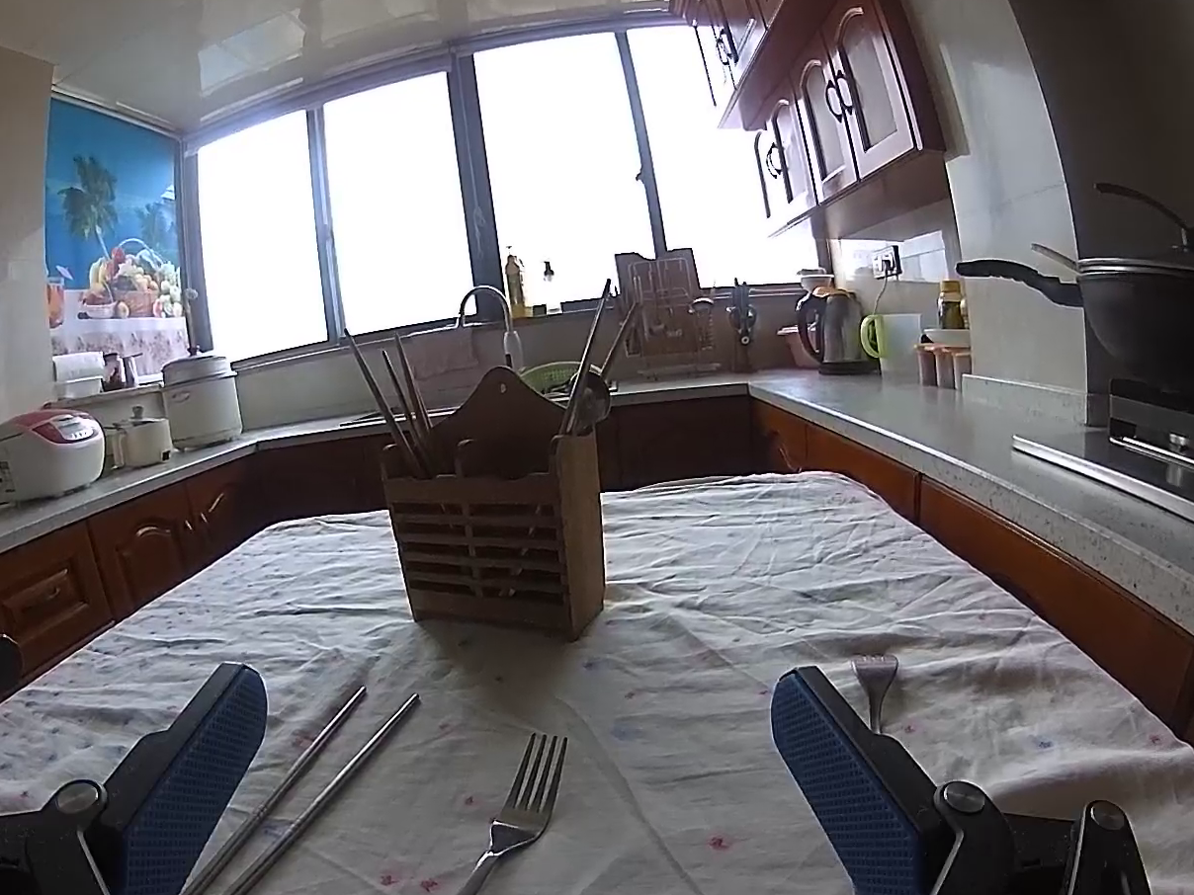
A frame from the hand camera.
Calculate the distance from the slatted wooden utensil caddy at (499,542) to the fork at (521,823). Spell it out.
Answer:
twenty-one centimetres
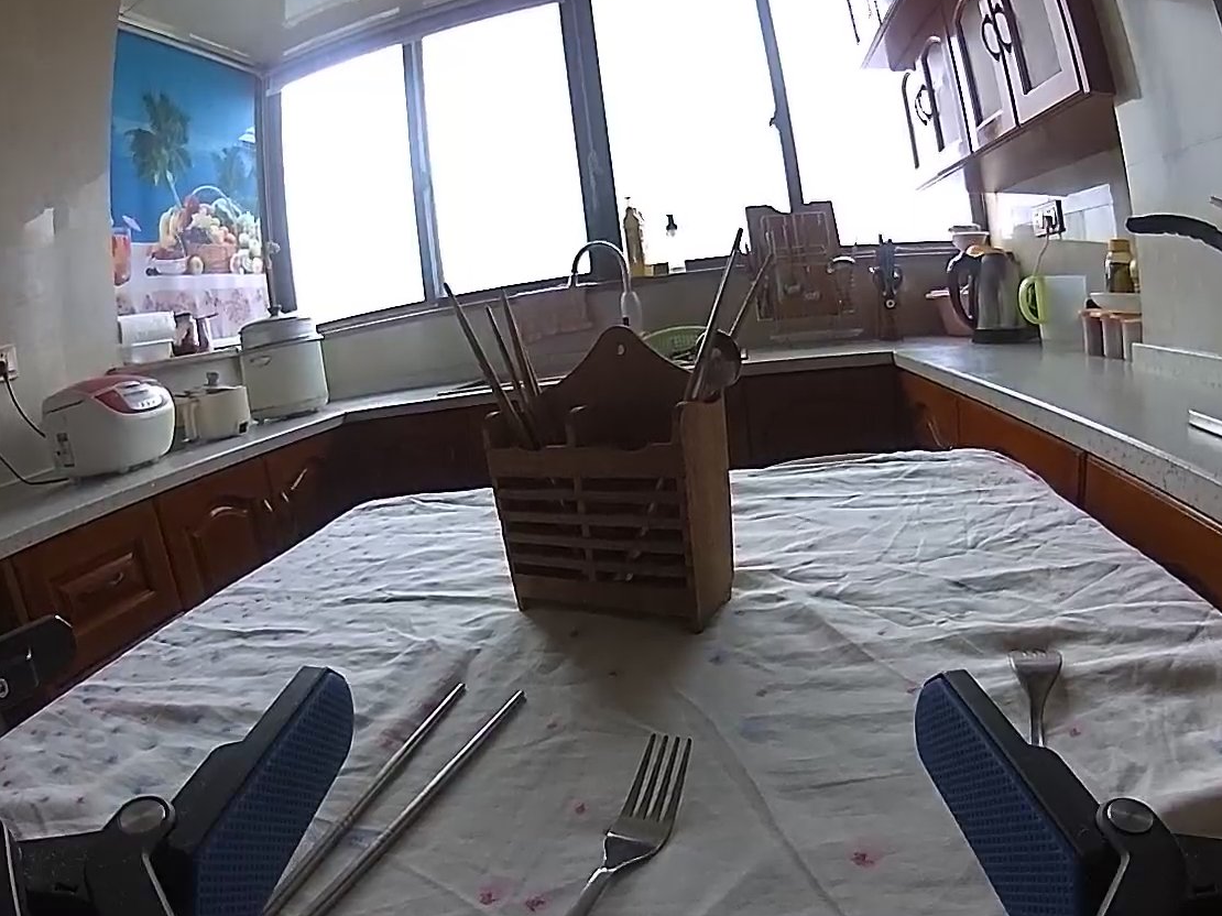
Calculate the distance from the fork at (636,835) to the slatted wooden utensil caddy at (618,516). Spell it out.
Answer:
twenty-one centimetres
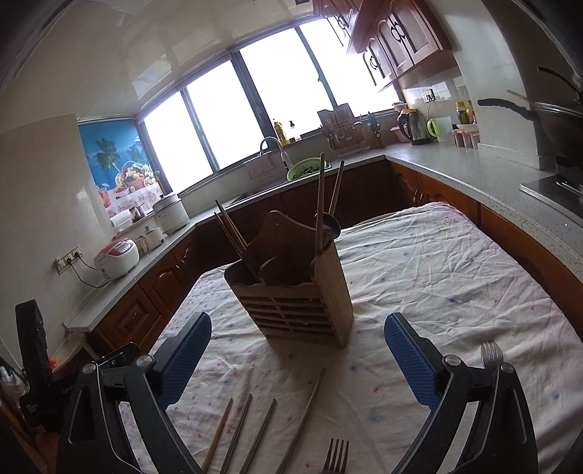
Calculate the distance from the slatted wooden utensil holder at (300,298) to the wooden chopstick at (217,435). Spell it out.
Answer:
twenty-two centimetres
